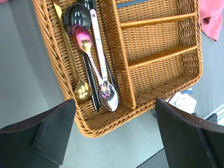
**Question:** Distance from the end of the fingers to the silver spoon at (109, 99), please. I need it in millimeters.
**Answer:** The gap between the jaw tips and the silver spoon at (109, 99) is about 144 mm.

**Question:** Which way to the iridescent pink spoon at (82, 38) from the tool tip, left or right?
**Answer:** Aligning the TCP with the iridescent pink spoon at (82, 38) requires a shift to the left.

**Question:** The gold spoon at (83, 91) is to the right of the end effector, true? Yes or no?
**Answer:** No.

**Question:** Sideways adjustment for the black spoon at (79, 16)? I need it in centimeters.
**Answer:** The side offset from the fingertips to the black spoon at (79, 16) works out to 6.3 cm to the left.

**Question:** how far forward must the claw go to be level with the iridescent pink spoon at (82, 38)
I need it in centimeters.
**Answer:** Along the tool axis, the iridescent pink spoon at (82, 38) sits beyond the tool tip by 14.1 cm.

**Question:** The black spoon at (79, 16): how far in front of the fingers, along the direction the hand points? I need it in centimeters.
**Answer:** The forward distance from the fingertips along the approach axis to the black spoon at (79, 16) is 16.0 cm.

